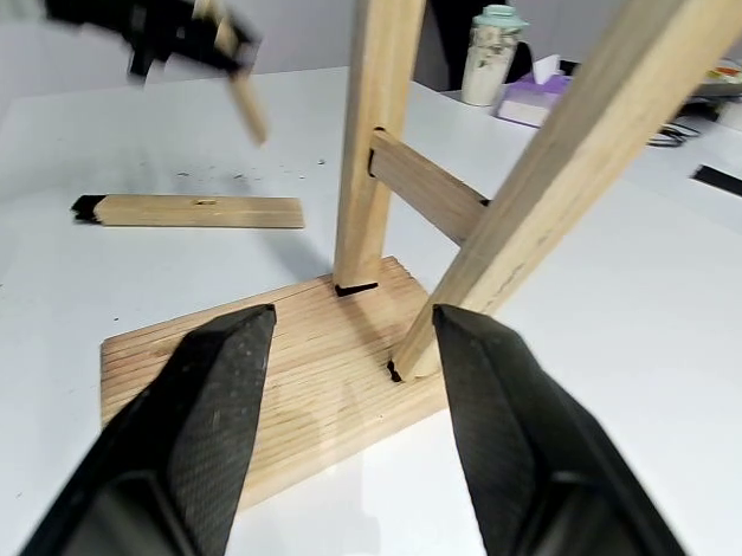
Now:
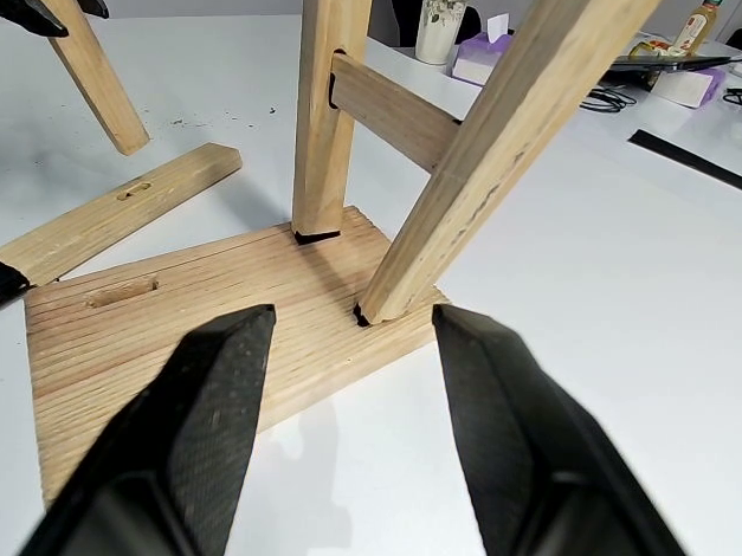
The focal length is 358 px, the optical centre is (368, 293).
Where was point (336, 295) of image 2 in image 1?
[371, 348]
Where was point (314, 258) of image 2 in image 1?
[351, 310]
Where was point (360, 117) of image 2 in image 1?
[395, 188]
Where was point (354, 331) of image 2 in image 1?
[387, 387]
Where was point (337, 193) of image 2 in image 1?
[375, 250]
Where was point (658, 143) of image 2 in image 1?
[724, 179]
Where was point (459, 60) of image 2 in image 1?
[506, 102]
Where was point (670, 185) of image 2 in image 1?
[737, 227]
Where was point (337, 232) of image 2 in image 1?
[375, 284]
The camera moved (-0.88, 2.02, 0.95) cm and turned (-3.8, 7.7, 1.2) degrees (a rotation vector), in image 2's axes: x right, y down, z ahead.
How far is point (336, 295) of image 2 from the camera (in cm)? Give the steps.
Same point in image 1: (371, 348)
Lens distortion: small
With the camera's turn undone = (371, 348) rotated by (3.8, -7.7, -1.2) degrees = (324, 325)
Shift in y = 325 − 295 = 30 px
Pixels from centre = 325 − 293 = 32 px
Depth = (focal length × move down − pixels from centre × move ahead) ÷ shift = (358 × 2.02 − 32 × 0.95) ÷ 30 = (723.16 − 30.4) ÷ 30 = 692.76 ÷ 30 = 23.1 cm
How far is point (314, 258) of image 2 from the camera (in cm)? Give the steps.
Same point in image 1: (351, 310)
Lens distortion: small
With the camera's turn undone = (351, 310) rotated by (3.8, -7.7, -1.2) degrees = (302, 287)
Shift in y = 287 − 258 = 29 px
Pixels from centre = 287 − 293 = -6 px
Depth = (focal length × move down − pixels from centre × move ahead) ÷ shift = (358 × 2.02 − (-6) × 0.95) ÷ 29 = (723.16 − (-5.7)) ÷ 29 = 728.86 ÷ 29 = 25.1 cm
